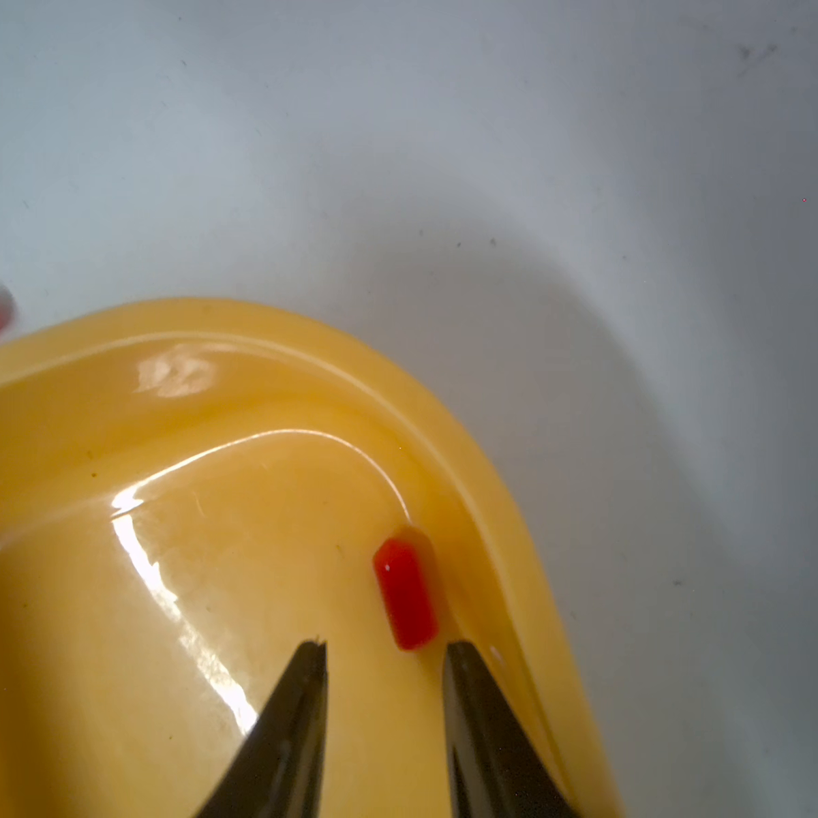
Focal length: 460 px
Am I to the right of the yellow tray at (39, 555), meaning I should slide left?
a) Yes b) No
a
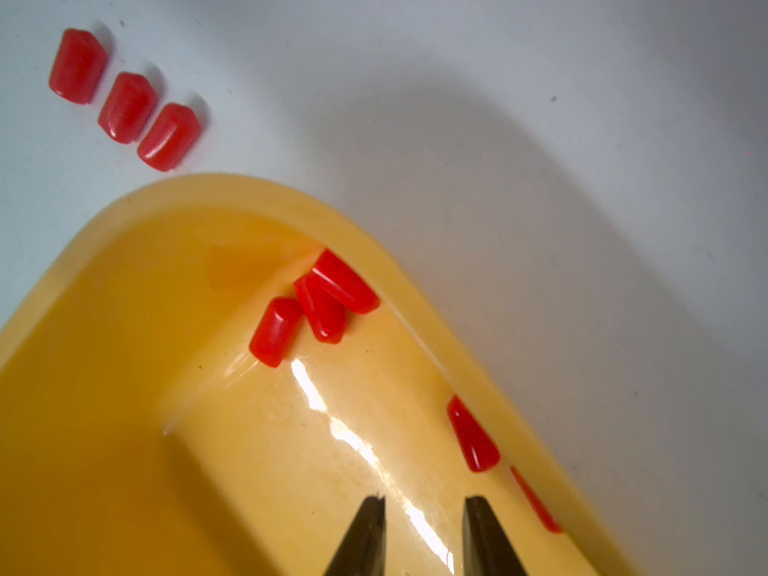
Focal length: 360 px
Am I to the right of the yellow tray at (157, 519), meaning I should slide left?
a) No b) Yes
b
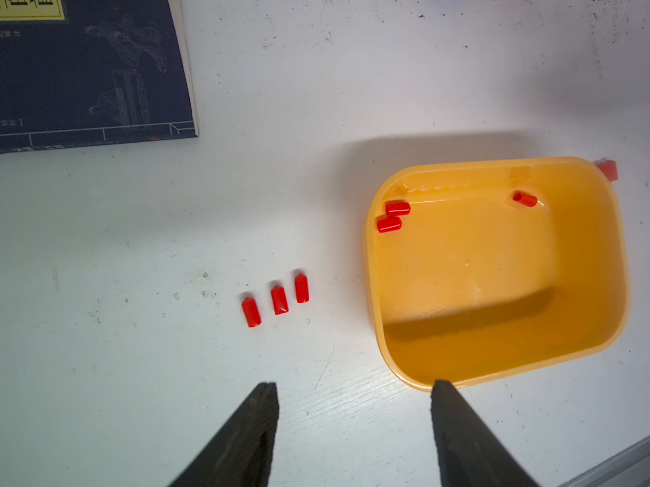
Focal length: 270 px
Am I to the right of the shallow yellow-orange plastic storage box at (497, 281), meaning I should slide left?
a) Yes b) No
b
